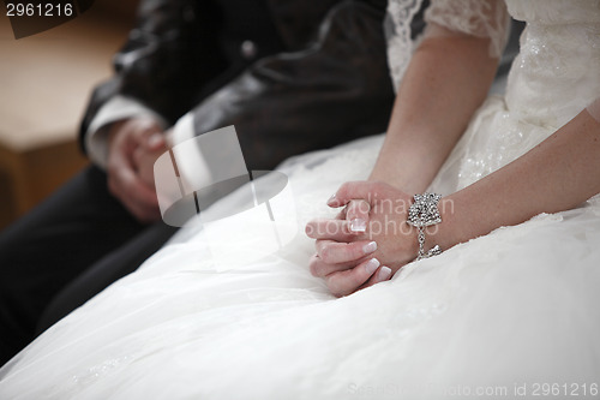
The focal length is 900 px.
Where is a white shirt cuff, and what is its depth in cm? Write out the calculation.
Pixel: (107, 119)
Edges: (87, 149), (139, 102)
Apparent size = sqrt((139 - 87)^2 + (149 - 102)^2) = 70 px
Physical size: about 8.8 cm
Depth = focal length * physical size / apparent size = 900 * 8.8 / 70 = 113.1 cm
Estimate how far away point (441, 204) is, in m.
0.703
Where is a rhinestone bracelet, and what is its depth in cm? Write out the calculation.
Pixel: (424, 220)
Edges: (424, 193), (425, 257)
Apparent size = sqrt((425 - 424)^2 + (257 - 193)^2) = 64 px
Physical size: about 5.0 cm
Depth = focal length * physical size / apparent size = 900 * 5.0 / 64 = 70.3 cm
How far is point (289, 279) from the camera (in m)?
0.722
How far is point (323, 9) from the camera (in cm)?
101.1
